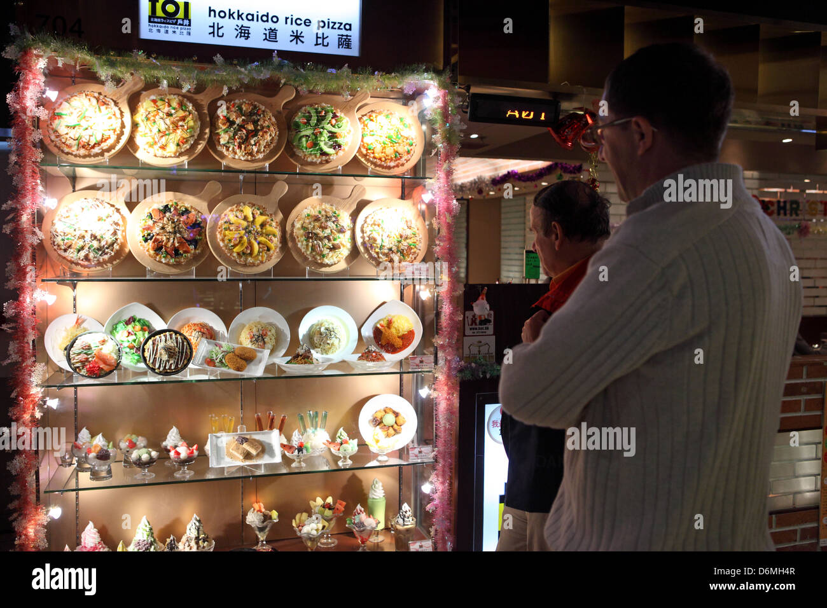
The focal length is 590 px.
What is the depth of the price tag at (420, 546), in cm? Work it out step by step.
Endpoints: (408, 545), (433, 545)
Actual size ≈ 11.4 cm
Size in the image = 433 - 408 = 25 px
Distance = focal length · actual size / size in the image = 590 · 11.4 / 25 = 269.0 cm
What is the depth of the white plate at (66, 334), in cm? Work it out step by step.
Endpoints: (93, 318), (56, 364)
Actual size ≈ 24.4 cm
Size in the image = √((93 - 56)² + (364 - 318)²) = 59 px
Distance = focal length · actual size / size in the image = 590 · 24.4 / 59 = 244.0 cm
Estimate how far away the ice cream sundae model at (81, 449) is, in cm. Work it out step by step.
Endpoints: (84, 427), (82, 472)
Actual size ≈ 18.8 cm
Size in the image = √((84 - 82)² + (472 - 427)²) = 45 px
Distance = focal length · actual size / size in the image = 590 · 18.8 / 45 = 246.5 cm
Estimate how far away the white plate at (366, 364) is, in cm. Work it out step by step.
Endpoints: (344, 359), (390, 367)
Actual size ≈ 22.5 cm
Size in the image = √((390 - 344)² + (367 - 359)²) = 47 px
Distance = focal length · actual size / size in the image = 590 · 22.5 / 47 = 282.4 cm
